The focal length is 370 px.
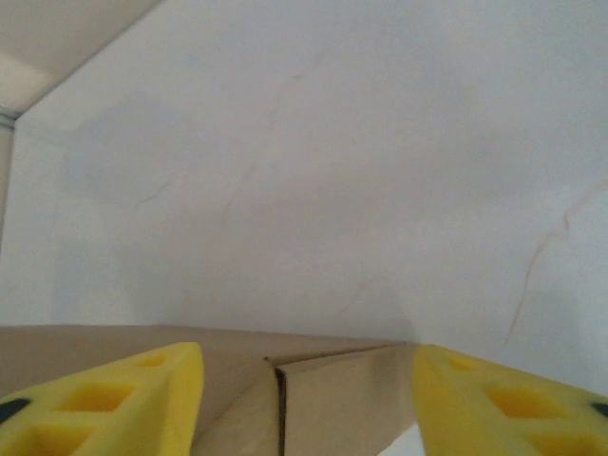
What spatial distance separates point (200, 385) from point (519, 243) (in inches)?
8.63

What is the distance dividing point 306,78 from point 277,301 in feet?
0.692

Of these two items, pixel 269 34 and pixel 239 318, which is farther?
pixel 269 34

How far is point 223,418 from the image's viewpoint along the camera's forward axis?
0.105 meters

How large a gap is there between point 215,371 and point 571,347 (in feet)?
0.670

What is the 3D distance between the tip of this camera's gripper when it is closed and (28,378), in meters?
0.147

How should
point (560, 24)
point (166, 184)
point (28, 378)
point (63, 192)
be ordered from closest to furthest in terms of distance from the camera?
point (28, 378)
point (560, 24)
point (166, 184)
point (63, 192)

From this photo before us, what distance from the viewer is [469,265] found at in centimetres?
25.0

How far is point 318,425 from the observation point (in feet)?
0.448

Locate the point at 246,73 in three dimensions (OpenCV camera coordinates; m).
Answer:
(-0.060, -0.167, 0.401)

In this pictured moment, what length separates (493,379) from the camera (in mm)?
72

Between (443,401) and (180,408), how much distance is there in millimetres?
55

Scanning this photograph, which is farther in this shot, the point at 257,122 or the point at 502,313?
the point at 257,122

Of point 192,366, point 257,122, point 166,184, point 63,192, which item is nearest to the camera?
point 192,366

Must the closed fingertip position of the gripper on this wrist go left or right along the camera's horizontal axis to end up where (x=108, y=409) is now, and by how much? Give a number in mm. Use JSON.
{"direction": "left", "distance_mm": 39}

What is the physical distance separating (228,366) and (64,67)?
750 millimetres

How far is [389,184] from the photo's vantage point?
0.956ft

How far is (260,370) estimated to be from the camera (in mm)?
124

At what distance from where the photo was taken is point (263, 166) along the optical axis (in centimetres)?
36.5

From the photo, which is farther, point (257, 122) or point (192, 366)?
point (257, 122)

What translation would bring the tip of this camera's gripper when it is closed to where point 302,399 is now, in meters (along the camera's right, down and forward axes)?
(-0.001, 0.026, 0.035)

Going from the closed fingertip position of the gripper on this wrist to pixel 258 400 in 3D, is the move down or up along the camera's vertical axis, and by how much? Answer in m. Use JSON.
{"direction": "down", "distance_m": 0.021}

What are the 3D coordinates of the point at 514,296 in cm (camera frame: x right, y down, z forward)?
(13.3, 4.3, 23.2)

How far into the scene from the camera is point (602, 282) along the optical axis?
0.210 meters

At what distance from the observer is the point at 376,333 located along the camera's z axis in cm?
27.6

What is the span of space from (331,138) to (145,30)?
0.384 m

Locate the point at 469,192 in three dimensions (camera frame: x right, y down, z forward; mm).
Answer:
(116, -25, 258)
